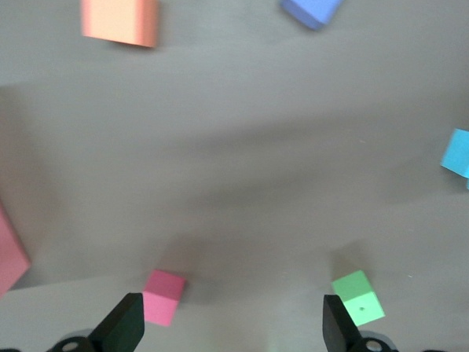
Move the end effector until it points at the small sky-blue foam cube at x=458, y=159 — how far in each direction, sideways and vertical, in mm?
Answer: right by 314 mm / up by 76 mm
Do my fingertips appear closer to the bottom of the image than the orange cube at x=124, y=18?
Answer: yes
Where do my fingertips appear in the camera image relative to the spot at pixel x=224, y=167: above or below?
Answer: below
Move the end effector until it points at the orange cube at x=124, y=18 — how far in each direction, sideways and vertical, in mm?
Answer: left by 139 mm / up by 239 mm
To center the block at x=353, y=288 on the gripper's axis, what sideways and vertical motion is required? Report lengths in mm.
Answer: right by 182 mm / down by 145 mm
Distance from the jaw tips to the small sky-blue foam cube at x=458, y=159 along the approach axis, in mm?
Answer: 293 mm
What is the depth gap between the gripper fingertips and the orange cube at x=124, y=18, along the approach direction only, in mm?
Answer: 206 mm
